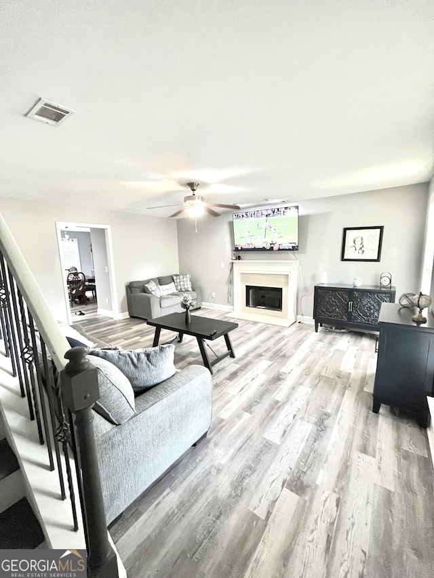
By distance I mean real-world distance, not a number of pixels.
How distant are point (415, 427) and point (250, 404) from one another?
56.1 inches

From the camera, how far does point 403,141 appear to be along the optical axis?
2.24m

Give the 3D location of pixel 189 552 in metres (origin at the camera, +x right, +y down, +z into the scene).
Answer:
(-0.14, 1.36, 1.25)

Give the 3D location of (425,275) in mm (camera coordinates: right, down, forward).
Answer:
(3006, -195, 3502)

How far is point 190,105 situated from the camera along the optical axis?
1.65 meters

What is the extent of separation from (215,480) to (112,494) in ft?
2.24

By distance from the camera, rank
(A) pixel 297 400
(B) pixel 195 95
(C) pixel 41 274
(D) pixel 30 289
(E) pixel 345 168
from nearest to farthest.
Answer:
(D) pixel 30 289
(B) pixel 195 95
(A) pixel 297 400
(E) pixel 345 168
(C) pixel 41 274

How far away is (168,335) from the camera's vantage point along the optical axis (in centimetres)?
457

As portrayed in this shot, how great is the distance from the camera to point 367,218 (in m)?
4.28

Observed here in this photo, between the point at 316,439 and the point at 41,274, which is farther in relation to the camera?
the point at 41,274

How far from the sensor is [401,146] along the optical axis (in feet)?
7.64

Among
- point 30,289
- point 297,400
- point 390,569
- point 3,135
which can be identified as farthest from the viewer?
point 297,400

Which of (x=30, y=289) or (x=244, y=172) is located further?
(x=244, y=172)

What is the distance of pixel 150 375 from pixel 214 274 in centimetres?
486

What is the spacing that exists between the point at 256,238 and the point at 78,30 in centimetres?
454

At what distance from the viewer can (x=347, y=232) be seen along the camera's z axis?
4.48 meters

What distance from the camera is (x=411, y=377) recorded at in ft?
6.89

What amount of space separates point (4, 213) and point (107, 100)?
3759mm

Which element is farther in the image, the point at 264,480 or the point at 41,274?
the point at 41,274

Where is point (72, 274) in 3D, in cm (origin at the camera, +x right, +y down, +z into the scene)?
(-449, -47, 757)

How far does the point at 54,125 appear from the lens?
5.98ft

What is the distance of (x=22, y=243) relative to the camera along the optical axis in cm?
425

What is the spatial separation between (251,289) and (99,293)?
151 inches
